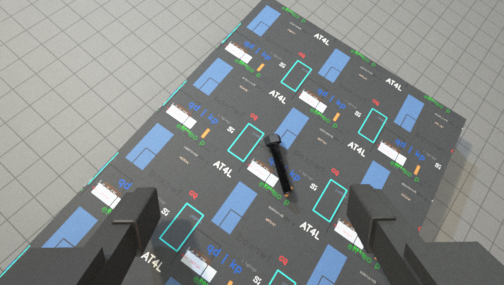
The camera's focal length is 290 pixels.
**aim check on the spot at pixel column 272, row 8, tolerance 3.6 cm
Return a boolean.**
false

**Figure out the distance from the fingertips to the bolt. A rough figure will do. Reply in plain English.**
The fingertips are 3 cm from the bolt.

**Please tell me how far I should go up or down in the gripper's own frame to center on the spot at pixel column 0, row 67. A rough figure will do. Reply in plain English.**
It's 5 cm up.

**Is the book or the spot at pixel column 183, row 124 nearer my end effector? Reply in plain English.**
the book

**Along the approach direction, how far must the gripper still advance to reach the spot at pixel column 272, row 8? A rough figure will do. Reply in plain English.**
Estimated 10 cm.

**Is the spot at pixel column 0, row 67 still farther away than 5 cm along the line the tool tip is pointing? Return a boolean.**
true

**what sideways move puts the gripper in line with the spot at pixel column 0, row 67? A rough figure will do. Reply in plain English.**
Something like 15 cm left.

